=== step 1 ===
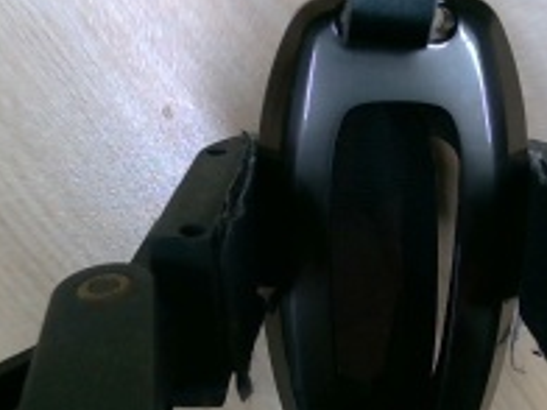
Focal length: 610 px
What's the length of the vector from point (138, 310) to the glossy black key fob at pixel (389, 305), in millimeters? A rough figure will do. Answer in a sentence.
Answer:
The actual distance between point (138, 310) and the glossy black key fob at pixel (389, 305) is close to 38 millimeters.
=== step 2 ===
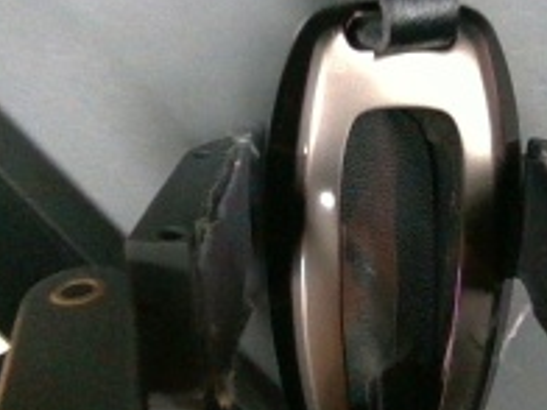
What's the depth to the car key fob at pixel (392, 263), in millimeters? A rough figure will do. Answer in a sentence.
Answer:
Relative to the camera, the car key fob at pixel (392, 263) sits at a depth of 90 millimeters.
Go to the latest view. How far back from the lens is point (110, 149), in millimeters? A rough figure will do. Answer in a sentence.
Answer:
Seen from the camera, point (110, 149) lies at a depth of 112 millimeters.
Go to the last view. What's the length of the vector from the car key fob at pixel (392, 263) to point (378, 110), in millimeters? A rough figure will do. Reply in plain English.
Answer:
Straight-line distance, the car key fob at pixel (392, 263) to point (378, 110): 23 millimeters.
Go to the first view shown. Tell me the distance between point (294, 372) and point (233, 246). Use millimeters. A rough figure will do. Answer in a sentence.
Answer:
Point (294, 372) and point (233, 246) sit about 26 millimeters from each other.
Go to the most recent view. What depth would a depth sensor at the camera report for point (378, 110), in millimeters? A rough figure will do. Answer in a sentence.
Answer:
Point (378, 110) sits 82 millimeters from the camera.
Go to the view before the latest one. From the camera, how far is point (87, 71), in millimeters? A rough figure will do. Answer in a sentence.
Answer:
The depth of point (87, 71) is 119 millimeters.
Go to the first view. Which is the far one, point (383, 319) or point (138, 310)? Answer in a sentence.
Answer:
For point (383, 319) versus point (138, 310), the deeper object is point (383, 319).
